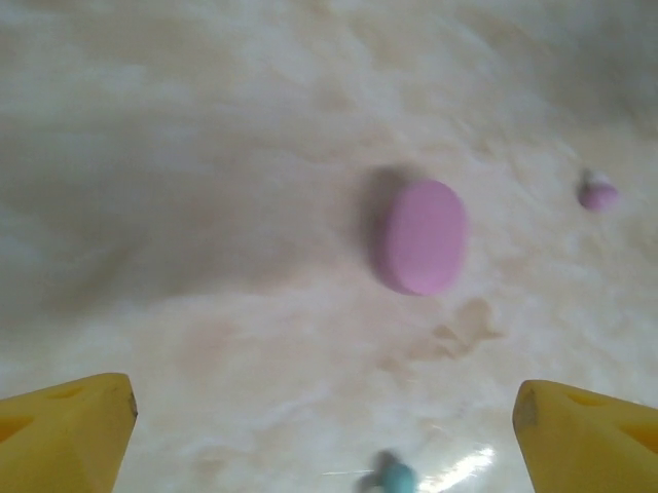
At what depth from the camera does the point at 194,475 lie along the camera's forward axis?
0.574 feet

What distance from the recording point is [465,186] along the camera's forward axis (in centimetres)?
24.0

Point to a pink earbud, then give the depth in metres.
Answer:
(597, 193), 0.255 metres

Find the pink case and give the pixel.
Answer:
[422, 236]

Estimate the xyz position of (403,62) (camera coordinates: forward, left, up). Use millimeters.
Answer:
(243, -49, 113)

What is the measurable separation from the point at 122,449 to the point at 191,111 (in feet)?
0.526

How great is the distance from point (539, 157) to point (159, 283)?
0.789ft

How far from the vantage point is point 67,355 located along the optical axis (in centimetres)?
16.9

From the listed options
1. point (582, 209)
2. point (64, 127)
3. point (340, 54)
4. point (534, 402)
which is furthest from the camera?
point (582, 209)

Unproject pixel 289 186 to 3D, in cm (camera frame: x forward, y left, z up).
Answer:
(21.0, 1.7, 3.3)

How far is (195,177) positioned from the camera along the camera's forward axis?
19.7cm

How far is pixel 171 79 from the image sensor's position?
201 mm

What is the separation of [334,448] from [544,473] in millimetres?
128

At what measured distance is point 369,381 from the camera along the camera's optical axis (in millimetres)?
204

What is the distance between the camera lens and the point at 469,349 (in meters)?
0.223

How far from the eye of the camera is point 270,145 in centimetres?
21.0

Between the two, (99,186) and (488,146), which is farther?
(488,146)

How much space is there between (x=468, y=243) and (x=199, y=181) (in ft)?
0.499

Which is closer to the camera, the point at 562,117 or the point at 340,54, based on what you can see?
the point at 340,54
